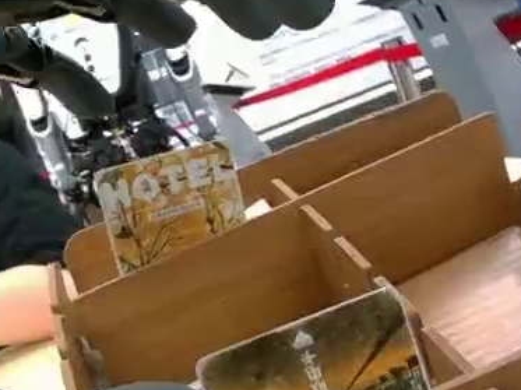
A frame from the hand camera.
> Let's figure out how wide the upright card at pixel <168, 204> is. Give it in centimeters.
roughly 3.7 centimeters
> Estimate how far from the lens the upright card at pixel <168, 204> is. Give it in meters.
That's 0.234 meters.
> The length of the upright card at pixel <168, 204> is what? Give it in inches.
I'd say 2.1 inches.
